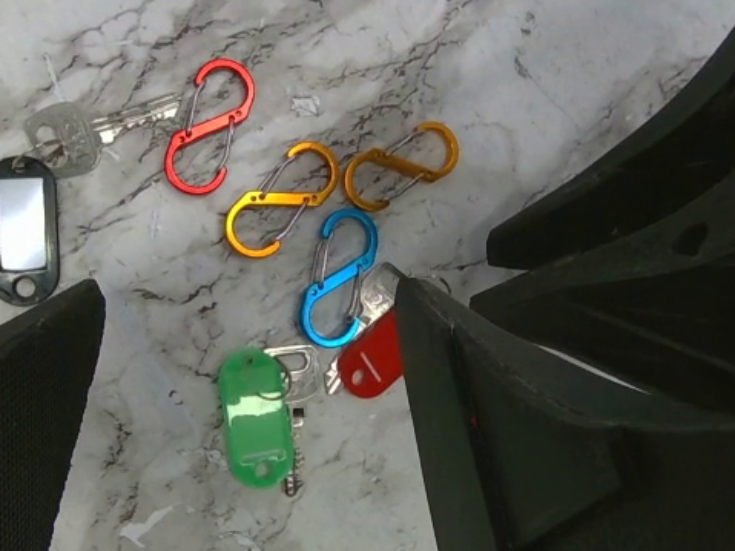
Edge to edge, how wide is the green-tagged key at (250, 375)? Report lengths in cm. 2.2 centimetres wide.
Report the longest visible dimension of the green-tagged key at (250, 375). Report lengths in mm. Looks like 48 millimetres.
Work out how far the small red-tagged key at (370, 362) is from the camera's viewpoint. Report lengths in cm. Estimated at 22.2 centimetres.
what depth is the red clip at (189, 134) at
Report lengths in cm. Close to 20.8 centimetres.
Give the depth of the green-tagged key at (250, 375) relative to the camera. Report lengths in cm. Estimated at 20.8 centimetres.
